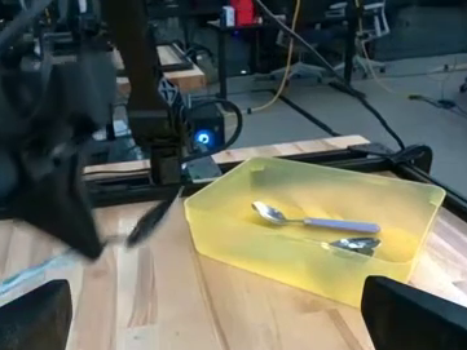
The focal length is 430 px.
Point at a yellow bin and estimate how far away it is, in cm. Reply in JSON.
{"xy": [287, 252], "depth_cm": 43.4}
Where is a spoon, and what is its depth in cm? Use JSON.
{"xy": [271, 213], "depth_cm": 56.9}
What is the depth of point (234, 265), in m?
0.50
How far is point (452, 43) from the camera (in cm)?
509.1
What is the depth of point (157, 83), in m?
0.56
